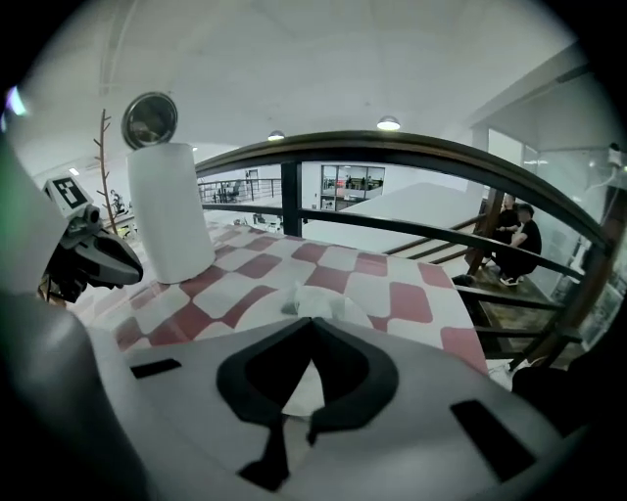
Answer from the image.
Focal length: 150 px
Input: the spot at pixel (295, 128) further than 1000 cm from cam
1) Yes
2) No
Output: 2
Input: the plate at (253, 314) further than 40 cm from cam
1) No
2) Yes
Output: 1
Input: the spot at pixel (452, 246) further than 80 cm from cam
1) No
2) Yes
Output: 2
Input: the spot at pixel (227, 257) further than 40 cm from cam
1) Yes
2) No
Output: 2
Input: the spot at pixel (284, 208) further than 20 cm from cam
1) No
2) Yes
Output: 2
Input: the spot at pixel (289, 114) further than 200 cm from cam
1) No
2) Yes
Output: 2
